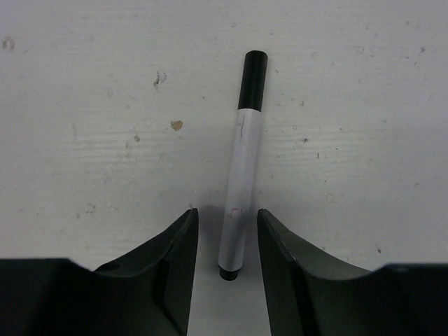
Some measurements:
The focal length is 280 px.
- From end to end, how long is the lone white pen at pixel (238, 182)?
[A] 7cm
[B] 22cm
[C] 12cm
[D] 4cm
- C
- what depth is the lone white pen at pixel (238, 182) at
[A] 7cm
[B] 15cm
- B
